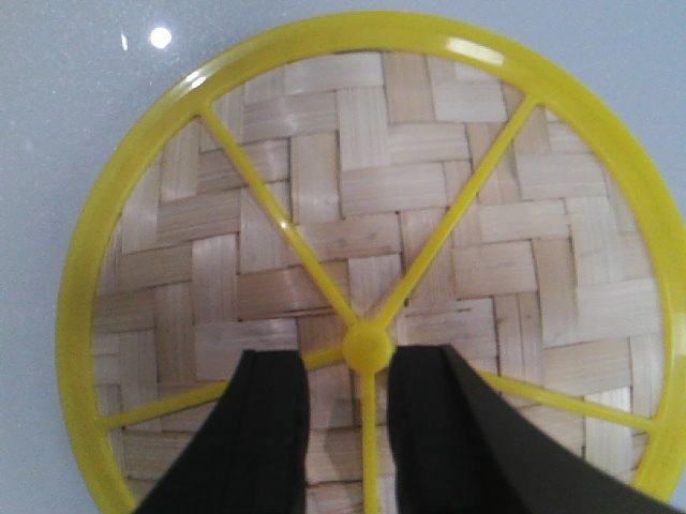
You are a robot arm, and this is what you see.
Please report the distance between the lens and the woven lid seen at (371,258).
The picture puts the woven lid seen at (371,258) at a depth of 6.3 inches.
Under 4.5 inches from the camera, the spot at pixel (444,193)?
no
Estimate depth: the spot at pixel (45,479).
The distance from the camera to the spot at pixel (45,479) is 7.9 inches.
